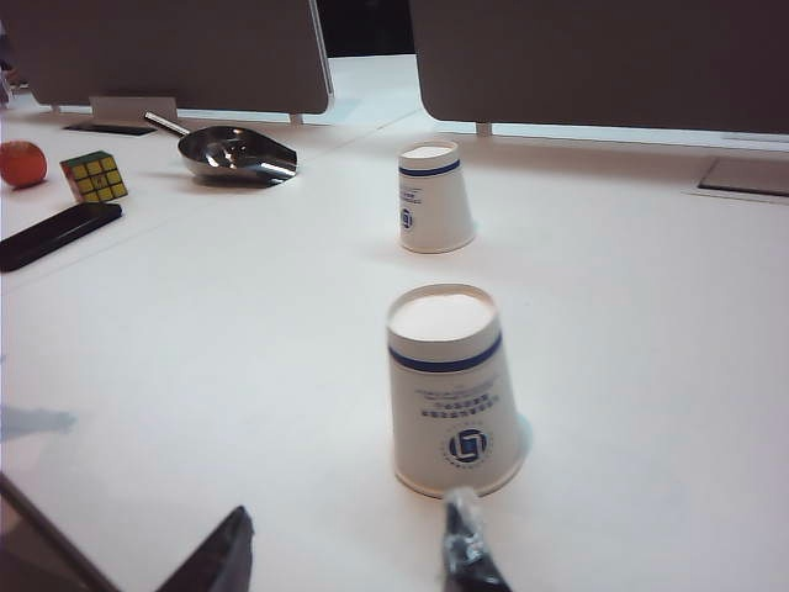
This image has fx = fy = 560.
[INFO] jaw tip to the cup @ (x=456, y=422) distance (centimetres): 16.9
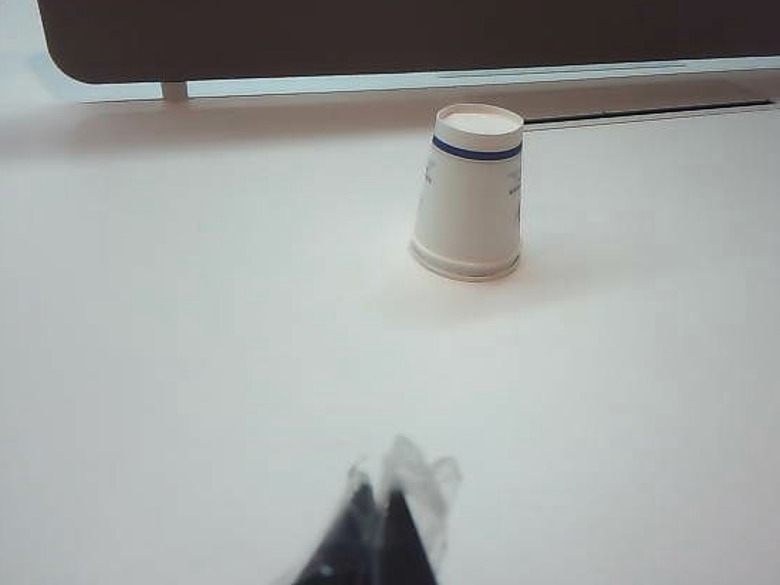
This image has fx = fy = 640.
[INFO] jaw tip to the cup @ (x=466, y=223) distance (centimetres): 31.0
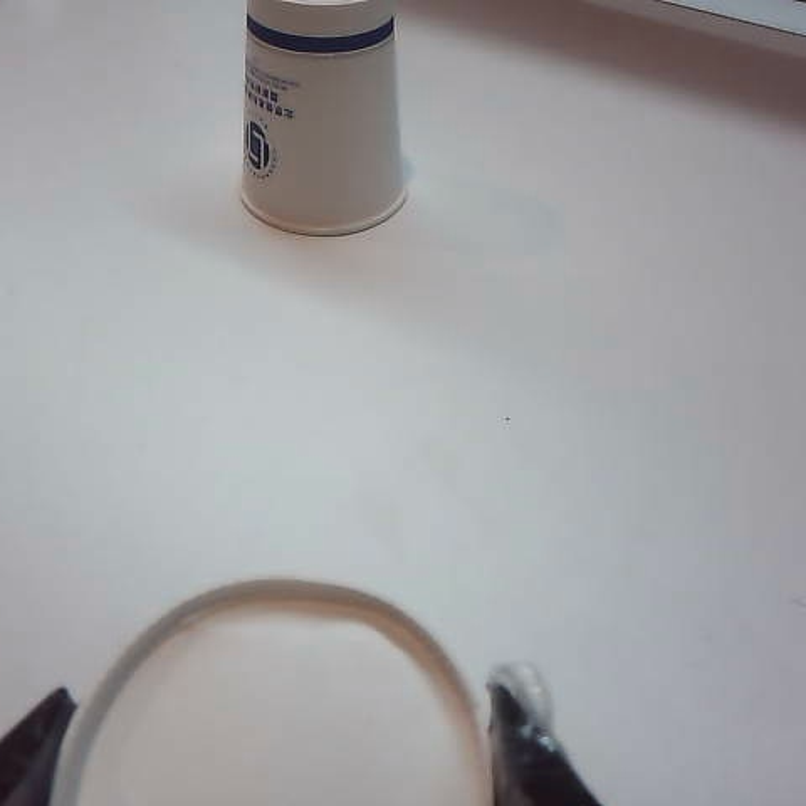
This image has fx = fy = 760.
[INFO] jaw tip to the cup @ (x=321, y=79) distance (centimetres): 24.2
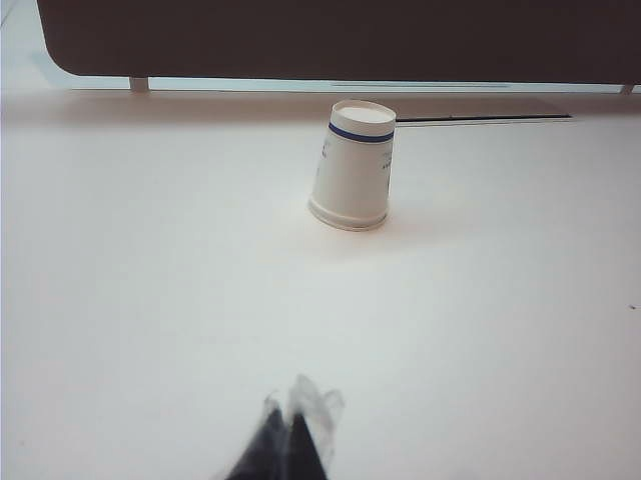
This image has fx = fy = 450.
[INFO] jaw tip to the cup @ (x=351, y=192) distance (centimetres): 30.6
